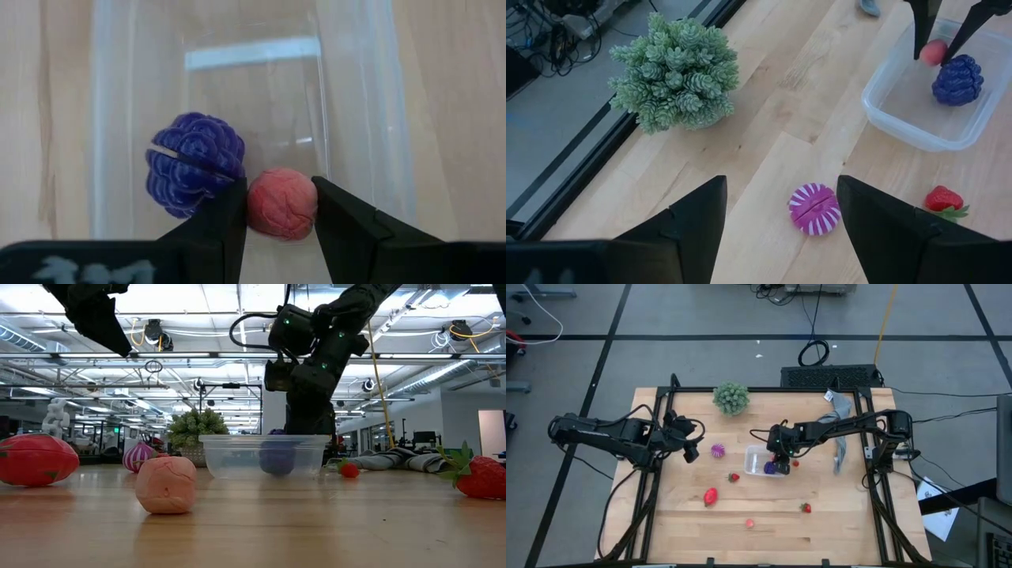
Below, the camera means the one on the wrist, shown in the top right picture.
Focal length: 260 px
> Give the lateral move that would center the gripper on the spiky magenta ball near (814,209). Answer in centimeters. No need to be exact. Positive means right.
4
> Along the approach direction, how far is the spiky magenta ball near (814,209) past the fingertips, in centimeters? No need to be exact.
13
